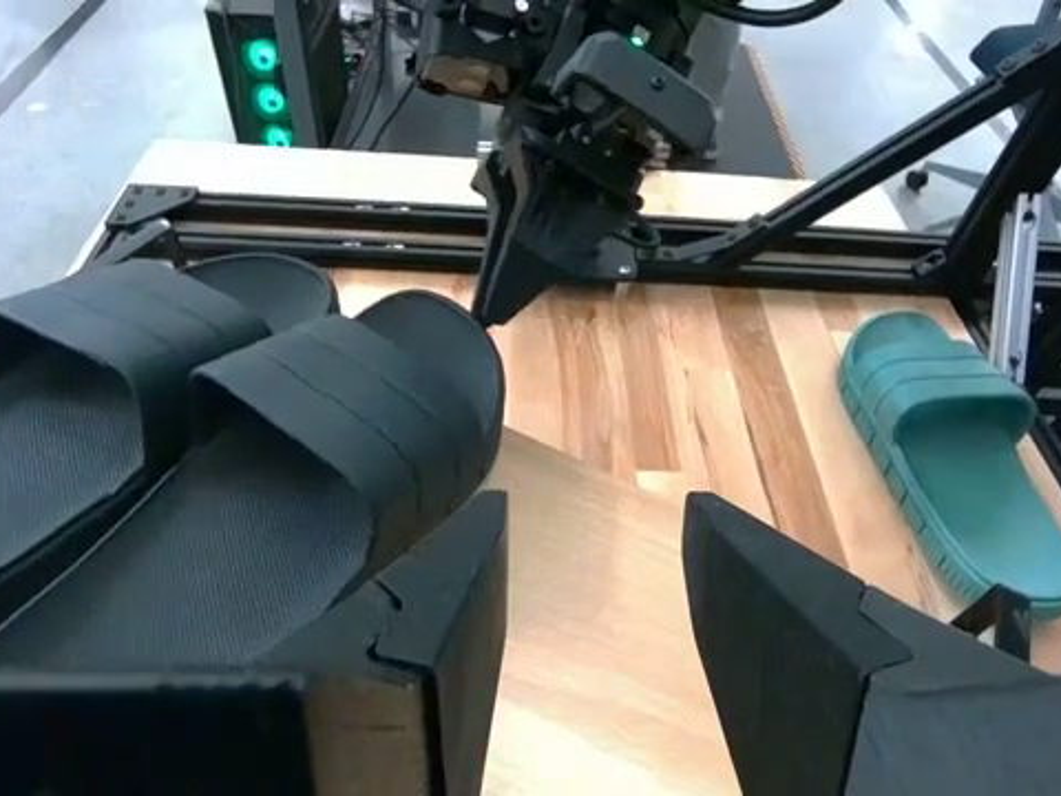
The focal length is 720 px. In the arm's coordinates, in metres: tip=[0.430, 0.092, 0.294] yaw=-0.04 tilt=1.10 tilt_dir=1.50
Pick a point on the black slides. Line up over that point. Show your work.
Black slides: pixel (164, 463)
Spot straight below the gripper: (553, 781)
Gap right in the picture ≈ -0.144 m
Gap up in the picture ≈ 0.103 m
Picture right, in the arm's axes = (cos(yaw), sin(yaw)) = (cos(-0.04), sin(-0.04)) = (0.999, -0.040)
Picture up, in the arm's axes = (-sin(yaw), cos(yaw)) = (0.040, 0.999)
Move = gap right * picture right + gap up * picture up = -0.144 * (0.999, -0.040) + 0.103 * (0.040, 0.999) = (-0.140, 0.109) m
Goal = tip + move = (0.430, 0.092) + (-0.140, 0.109) = (0.290, 0.201) m
Length of the move = sqrt((-0.140)^2 + 0.109^2) = 0.177 m
Lined up to begin with (within 0.02 m)? 0.177 >= 0.02, so no
